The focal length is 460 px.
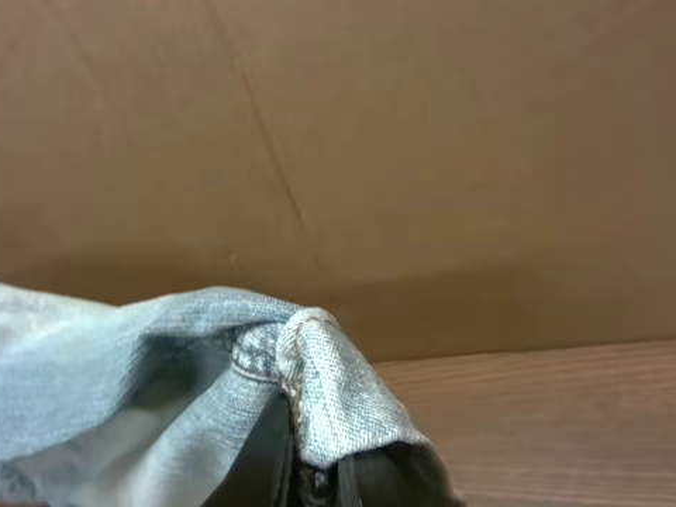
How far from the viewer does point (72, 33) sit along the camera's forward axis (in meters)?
0.377

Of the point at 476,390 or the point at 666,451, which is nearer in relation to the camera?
the point at 666,451

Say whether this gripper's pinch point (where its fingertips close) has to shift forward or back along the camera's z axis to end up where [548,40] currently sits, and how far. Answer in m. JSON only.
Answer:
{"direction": "forward", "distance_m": 0.245}

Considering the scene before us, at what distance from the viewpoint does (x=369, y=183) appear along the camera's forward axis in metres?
0.438

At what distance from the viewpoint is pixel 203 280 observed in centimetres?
55.8

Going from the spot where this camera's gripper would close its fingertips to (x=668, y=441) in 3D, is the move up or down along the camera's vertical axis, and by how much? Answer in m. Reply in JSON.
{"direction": "down", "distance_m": 0.139}

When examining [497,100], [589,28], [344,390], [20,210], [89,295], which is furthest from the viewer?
[89,295]

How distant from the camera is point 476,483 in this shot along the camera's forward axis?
459mm

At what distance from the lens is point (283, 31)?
0.358 m

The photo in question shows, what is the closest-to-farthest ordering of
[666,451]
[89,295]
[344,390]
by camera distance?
[344,390] → [666,451] → [89,295]

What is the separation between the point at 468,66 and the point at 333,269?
25.0 cm

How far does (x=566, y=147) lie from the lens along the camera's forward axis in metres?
0.390

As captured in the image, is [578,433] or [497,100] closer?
[497,100]

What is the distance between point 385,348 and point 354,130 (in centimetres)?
30.0

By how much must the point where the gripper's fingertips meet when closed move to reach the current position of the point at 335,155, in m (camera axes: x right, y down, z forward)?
(0.003, -0.125, 0.328)

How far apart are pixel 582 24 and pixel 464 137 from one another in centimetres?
11.2

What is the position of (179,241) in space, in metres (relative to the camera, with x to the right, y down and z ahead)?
(-0.184, -0.014, 0.520)

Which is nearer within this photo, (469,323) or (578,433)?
(578,433)

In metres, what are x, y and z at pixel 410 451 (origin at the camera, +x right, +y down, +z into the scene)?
(0.010, 0.029, 0.067)

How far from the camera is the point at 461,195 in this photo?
1.420 ft

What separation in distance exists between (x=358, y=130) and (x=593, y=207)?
0.734 ft

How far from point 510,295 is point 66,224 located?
51.7cm

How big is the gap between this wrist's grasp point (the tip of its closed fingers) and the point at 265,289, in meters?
0.467

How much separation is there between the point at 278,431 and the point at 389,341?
51.8cm

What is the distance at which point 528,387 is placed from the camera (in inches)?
20.31

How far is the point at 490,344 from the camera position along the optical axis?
1.817 feet

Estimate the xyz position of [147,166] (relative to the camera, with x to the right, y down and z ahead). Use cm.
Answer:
(-19.6, -8.9, 45.9)
